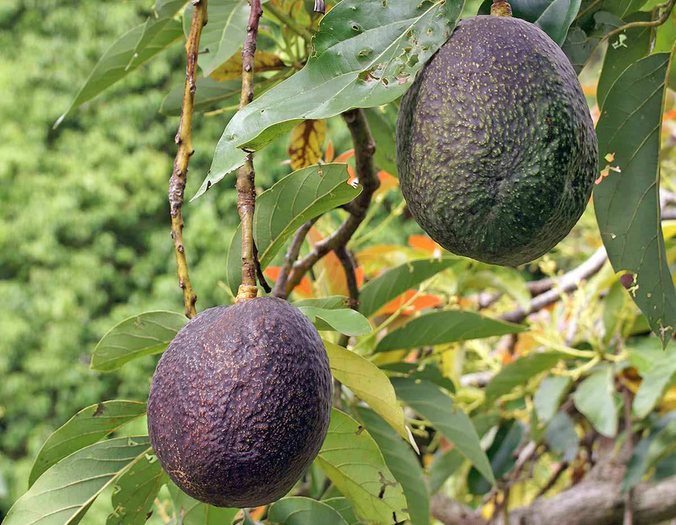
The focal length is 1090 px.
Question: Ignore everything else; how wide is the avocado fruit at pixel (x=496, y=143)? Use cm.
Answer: 8.3

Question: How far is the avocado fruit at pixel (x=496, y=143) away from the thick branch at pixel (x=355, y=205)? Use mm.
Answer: 172

